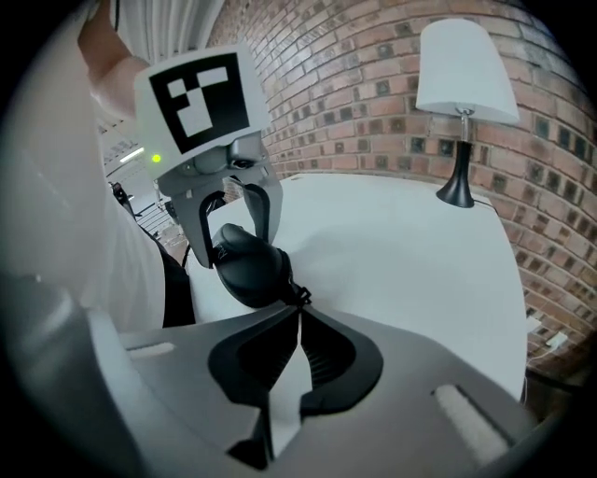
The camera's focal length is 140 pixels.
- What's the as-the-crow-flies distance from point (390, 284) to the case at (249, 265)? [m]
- roughly 0.151 meters
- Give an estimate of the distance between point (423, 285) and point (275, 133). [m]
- roughly 0.928 meters
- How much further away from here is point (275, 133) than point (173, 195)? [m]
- roughly 0.611 meters
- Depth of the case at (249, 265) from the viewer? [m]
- roughly 0.136 meters
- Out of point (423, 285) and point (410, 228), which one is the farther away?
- point (410, 228)
